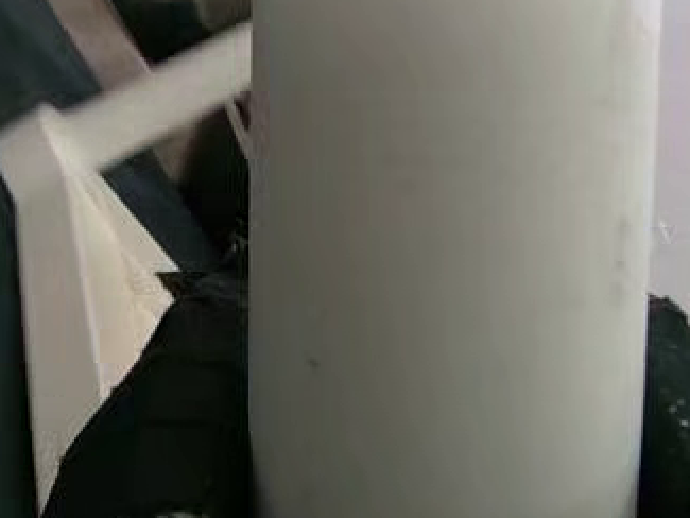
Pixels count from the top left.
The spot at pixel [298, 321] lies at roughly 6.2 centimeters from the camera.
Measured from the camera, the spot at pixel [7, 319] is 43.9 centimeters away.
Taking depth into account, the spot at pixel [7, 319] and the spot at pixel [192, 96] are 17.3 centimeters apart.
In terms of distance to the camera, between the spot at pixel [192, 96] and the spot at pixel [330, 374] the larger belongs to the spot at pixel [192, 96].
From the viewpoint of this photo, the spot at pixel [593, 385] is 6.2 centimeters away.
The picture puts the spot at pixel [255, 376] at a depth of 6.7 centimeters.
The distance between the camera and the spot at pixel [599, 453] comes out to 6.3 centimeters.
